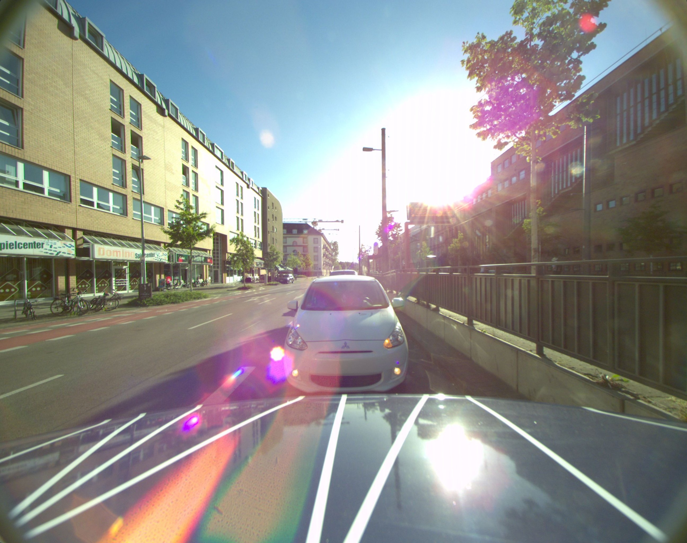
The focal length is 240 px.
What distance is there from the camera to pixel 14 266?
529 inches

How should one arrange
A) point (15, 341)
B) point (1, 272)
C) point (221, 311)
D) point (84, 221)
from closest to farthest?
1. point (15, 341)
2. point (221, 311)
3. point (1, 272)
4. point (84, 221)

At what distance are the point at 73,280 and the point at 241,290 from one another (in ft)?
39.6

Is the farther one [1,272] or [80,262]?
[80,262]

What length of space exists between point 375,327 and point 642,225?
27433 mm

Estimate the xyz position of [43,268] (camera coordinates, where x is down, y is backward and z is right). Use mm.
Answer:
(-354, -14701, -18337)

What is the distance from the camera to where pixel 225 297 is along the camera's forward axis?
1888cm

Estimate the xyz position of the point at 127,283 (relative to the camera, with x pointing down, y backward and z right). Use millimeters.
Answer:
(743, -20124, -18135)

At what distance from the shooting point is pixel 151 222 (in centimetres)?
2184

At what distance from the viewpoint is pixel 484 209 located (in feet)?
154

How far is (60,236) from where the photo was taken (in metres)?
14.9

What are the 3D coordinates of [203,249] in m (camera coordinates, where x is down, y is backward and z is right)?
(-3.15, -30.64, -17.93)

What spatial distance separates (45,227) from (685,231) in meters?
45.5

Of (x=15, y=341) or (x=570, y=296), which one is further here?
(x=15, y=341)

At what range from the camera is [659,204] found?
20.7m

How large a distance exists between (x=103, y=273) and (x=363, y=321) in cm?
2372

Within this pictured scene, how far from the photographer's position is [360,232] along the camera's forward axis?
144ft

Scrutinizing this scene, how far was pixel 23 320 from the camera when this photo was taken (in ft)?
33.2

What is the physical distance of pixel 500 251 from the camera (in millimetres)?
37960

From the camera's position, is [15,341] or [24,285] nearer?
[15,341]

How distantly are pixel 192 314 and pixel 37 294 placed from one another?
11.8 m

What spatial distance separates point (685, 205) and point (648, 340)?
31056 millimetres

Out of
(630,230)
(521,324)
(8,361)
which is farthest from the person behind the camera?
(630,230)
